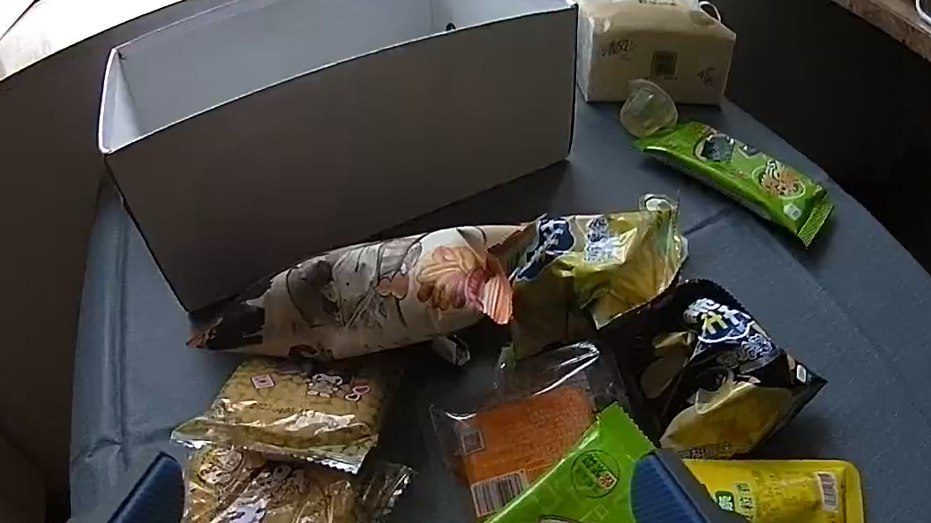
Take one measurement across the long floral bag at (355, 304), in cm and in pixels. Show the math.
True size ≈ 4.9 cm
Edges: (355, 245), (355, 357)
Apparent size = 357 - 245 = 112 px
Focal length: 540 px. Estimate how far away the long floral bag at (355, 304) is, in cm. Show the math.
Distance from the camera = focal length * true size / apparent size = 540 * 4.9 / 112 = 23.6 cm
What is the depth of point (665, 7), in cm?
38.3
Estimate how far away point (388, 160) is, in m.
0.311
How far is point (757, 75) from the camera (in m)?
0.642
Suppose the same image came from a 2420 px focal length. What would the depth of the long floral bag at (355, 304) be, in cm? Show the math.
Distance from the camera = focal length * true size / apparent size = 2420 * 4.9 / 112 = 105.9 cm
